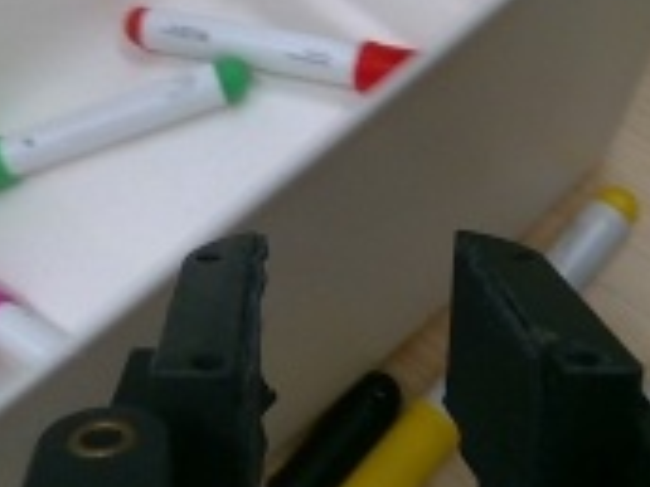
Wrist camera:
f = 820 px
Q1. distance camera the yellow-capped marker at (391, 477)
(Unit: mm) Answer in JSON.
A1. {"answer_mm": 225}

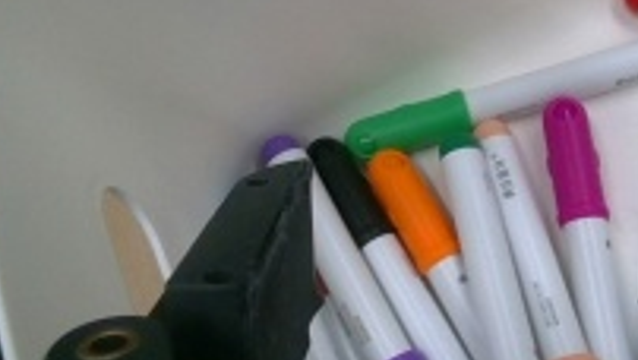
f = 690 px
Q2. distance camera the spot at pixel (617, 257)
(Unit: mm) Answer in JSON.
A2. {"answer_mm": 218}

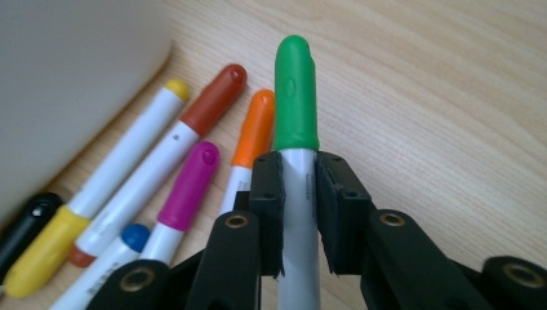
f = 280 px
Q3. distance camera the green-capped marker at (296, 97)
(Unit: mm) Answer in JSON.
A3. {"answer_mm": 101}

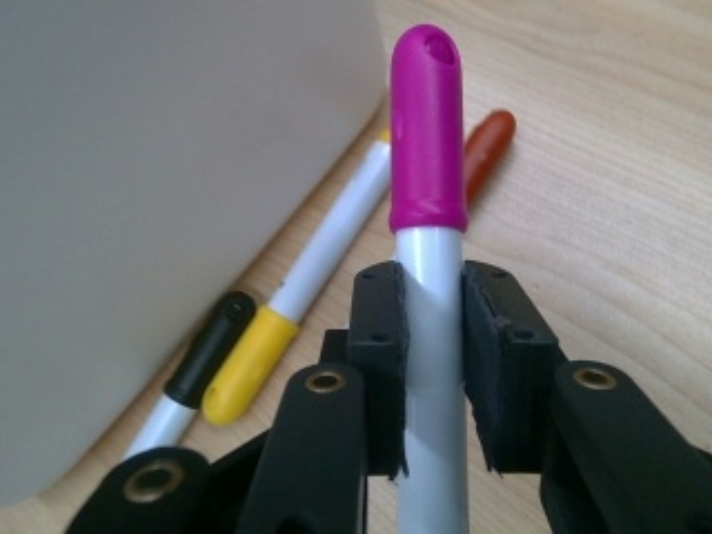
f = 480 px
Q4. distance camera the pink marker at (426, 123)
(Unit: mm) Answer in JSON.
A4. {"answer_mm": 101}

